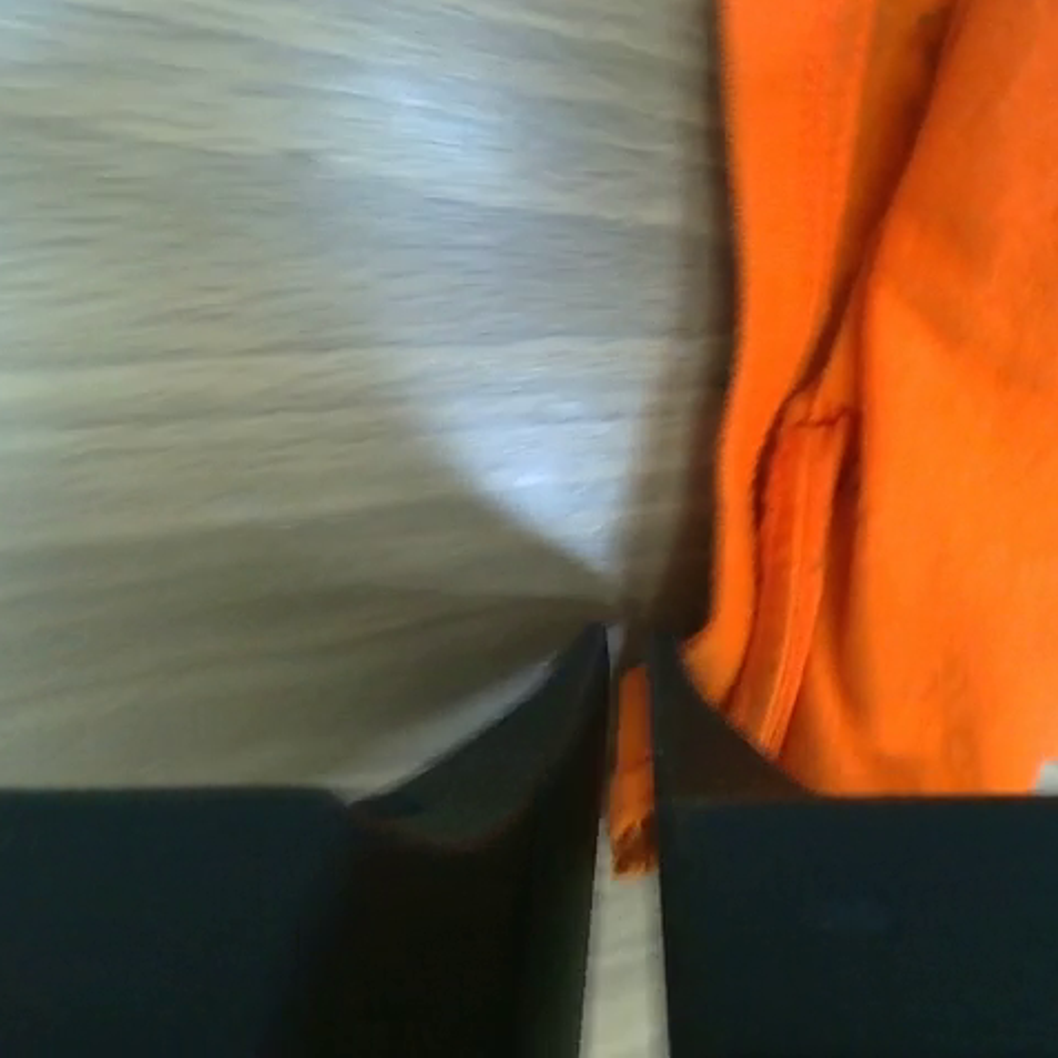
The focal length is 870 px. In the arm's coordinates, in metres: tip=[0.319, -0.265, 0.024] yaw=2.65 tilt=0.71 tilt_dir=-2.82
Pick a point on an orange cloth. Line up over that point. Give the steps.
Orange cloth: at (1041, 453)
Going straight down, the gripper lands at: (598, 624)
Error right in the picture ≈ 0.058 m
Error up in the picture ≈ 0.034 m
Picture right, in the arm's axes = (cos(yaw), sin(yaw)) = (cos(2.65), sin(2.65)) = (-0.882, 0.472)
Picture up, in the arm's axes = (-sin(yaw), cos(yaw)) = (-0.472, -0.882)
Move = error right · picture right + error up · picture up = 0.058 · (-0.882, 0.472) + 0.034 · (-0.472, -0.882) = (-0.067, -0.003) m
Target = tip + move = (0.319, -0.265) + (-0.067, -0.003) = (0.252, -0.268) m
Distance to move = √((-0.067)² + (-0.003)²) = 0.067 m
Lined up already (within 0.02 m)? 0.067 ≥ 0.02, so no
